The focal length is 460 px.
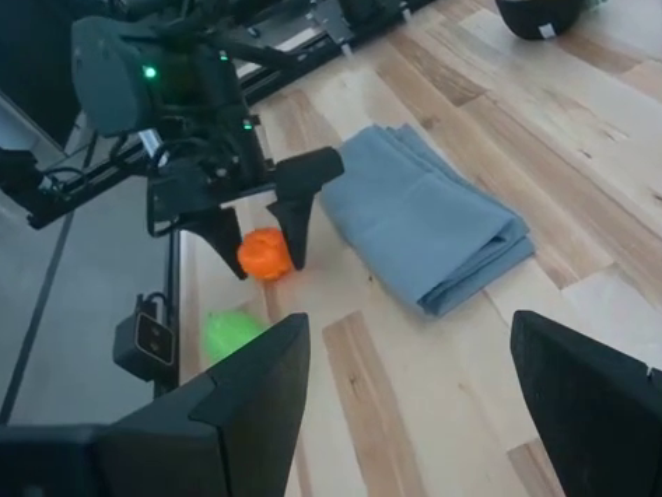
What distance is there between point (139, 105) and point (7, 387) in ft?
7.72

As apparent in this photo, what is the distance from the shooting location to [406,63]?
61.1 centimetres

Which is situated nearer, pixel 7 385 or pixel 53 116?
pixel 7 385

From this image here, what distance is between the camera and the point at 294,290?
0.43 m

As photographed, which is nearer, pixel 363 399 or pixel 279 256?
pixel 363 399

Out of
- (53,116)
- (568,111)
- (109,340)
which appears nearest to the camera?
(568,111)

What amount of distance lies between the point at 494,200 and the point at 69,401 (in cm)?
201.5

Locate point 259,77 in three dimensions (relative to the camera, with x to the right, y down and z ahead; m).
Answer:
(-0.113, -0.275, 0.743)

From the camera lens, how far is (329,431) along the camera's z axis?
0.32 meters

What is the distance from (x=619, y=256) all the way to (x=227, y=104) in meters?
0.32

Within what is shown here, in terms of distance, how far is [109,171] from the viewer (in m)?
0.78

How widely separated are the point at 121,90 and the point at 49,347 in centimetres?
227.1

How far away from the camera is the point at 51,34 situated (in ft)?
12.25

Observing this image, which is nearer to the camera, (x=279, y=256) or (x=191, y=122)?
(x=191, y=122)

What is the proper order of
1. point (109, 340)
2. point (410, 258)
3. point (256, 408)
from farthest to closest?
point (109, 340) → point (410, 258) → point (256, 408)

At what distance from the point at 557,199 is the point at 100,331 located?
2148 mm

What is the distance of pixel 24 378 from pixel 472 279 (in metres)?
2.37

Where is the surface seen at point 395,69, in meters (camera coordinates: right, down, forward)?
(0.089, -0.245, 0.616)

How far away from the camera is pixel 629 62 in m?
0.42

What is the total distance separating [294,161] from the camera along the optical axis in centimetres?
37.3

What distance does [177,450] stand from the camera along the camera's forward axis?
4.8cm

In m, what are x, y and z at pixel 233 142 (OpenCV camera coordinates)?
(-0.078, -0.086, 0.374)

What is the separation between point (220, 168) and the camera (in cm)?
37.7
